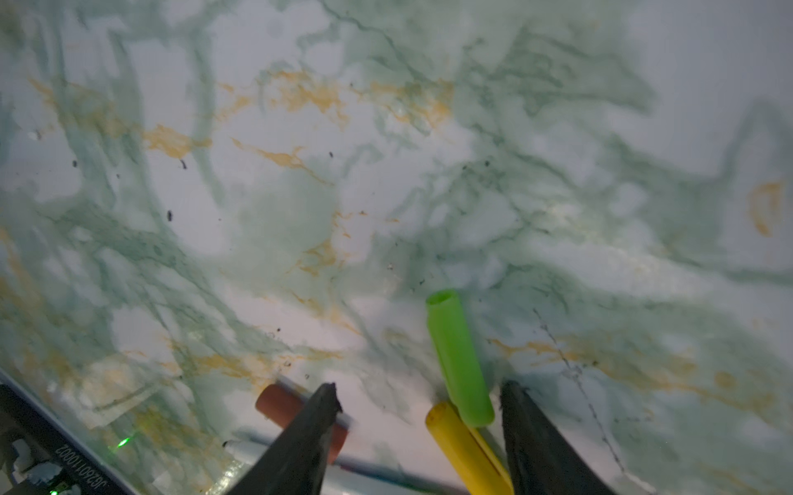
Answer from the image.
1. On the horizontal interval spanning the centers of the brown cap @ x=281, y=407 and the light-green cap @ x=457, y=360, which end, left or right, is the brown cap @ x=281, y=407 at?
left
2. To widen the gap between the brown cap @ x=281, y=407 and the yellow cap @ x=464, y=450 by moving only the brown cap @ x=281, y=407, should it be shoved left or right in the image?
left
